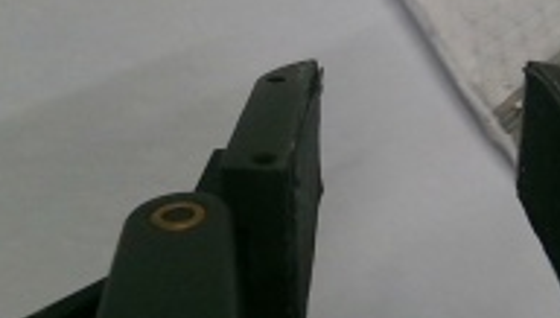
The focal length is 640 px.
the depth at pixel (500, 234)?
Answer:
Approximately 14.8 cm
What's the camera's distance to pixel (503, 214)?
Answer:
Approximately 15.0 cm
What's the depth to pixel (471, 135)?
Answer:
Approximately 15.5 cm
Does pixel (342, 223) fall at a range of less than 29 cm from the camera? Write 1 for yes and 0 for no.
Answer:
1
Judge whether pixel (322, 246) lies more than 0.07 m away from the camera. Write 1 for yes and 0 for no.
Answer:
1
